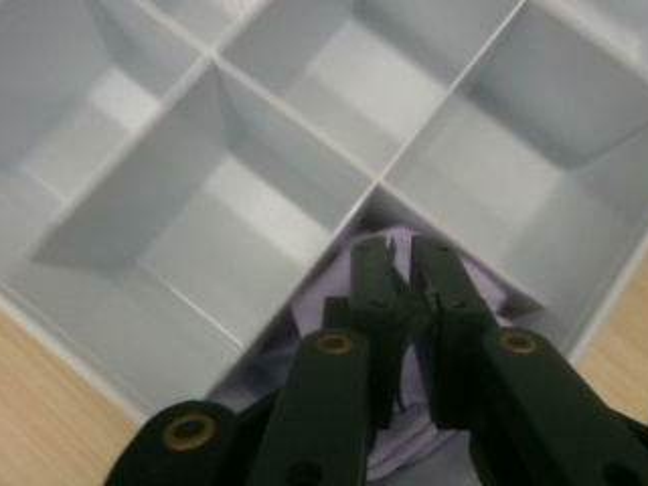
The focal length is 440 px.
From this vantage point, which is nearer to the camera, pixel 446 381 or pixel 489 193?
pixel 446 381

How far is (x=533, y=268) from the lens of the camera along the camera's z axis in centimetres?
16.1

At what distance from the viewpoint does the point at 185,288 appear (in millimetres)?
176

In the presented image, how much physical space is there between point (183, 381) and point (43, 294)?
0.043 m

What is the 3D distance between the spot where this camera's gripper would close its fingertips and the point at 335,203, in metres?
0.071

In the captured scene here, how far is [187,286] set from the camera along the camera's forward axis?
6.92 inches

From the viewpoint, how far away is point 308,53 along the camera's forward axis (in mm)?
181

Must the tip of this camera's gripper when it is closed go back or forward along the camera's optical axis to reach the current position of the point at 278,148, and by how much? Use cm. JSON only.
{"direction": "forward", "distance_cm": 6.0}

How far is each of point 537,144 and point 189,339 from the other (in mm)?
158

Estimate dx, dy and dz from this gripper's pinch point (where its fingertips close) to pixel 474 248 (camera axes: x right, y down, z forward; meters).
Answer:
(0.043, -0.004, 0.062)

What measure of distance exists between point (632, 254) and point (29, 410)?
0.207m

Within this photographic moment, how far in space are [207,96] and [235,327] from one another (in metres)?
0.085

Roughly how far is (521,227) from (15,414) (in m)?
0.208

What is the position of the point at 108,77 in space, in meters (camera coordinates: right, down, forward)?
(-0.089, -0.069, 0.190)

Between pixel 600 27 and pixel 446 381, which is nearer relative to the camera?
pixel 446 381

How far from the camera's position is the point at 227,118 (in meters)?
0.163

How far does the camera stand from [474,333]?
0.074m

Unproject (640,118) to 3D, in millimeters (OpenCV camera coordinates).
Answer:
(105, -41, 137)

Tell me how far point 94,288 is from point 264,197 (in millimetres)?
69

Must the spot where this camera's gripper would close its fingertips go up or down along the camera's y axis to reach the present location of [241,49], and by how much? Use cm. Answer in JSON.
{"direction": "up", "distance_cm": 6.8}

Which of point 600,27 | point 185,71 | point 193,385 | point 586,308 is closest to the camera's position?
point 586,308

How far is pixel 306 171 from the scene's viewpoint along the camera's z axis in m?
0.169

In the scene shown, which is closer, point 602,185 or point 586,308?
point 586,308

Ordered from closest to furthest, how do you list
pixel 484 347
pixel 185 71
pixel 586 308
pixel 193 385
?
pixel 484 347, pixel 586 308, pixel 193 385, pixel 185 71

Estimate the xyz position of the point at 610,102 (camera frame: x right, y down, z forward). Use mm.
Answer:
(97, -48, 141)

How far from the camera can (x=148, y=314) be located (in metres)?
0.157

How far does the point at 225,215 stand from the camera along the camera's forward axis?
179 millimetres
